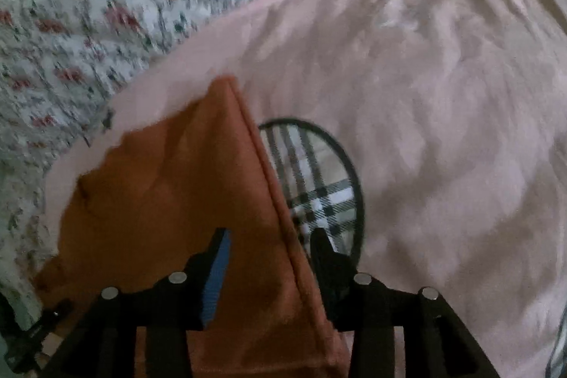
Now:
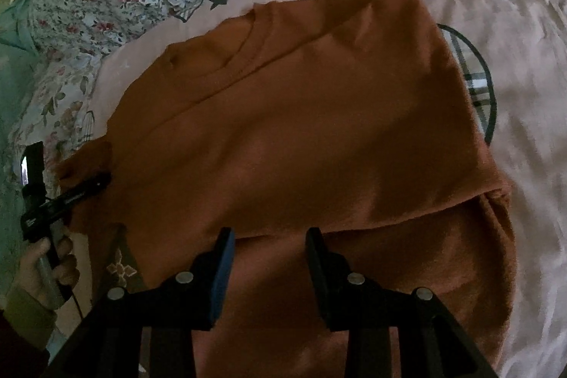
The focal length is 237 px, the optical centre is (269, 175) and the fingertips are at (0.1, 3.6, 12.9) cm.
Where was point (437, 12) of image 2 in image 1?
[284, 99]
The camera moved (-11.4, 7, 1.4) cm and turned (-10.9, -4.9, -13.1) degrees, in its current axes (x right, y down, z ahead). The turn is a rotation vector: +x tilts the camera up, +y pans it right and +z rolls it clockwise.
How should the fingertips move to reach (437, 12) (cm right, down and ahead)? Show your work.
Same point in image 1: (284, 99)
Lens distortion: too large to triangulate
Depth by eye ≈ 13.7 cm
Right of the camera ≈ 15.6 cm
Down from the camera ≈ -15.2 cm
Offset = (right, down, depth) − fingertips = (15.6, -15.2, 13.7) − (0.1, 3.6, 12.9) = (15.5, -18.8, 0.8) cm
Is that point where the fingertips would close? no
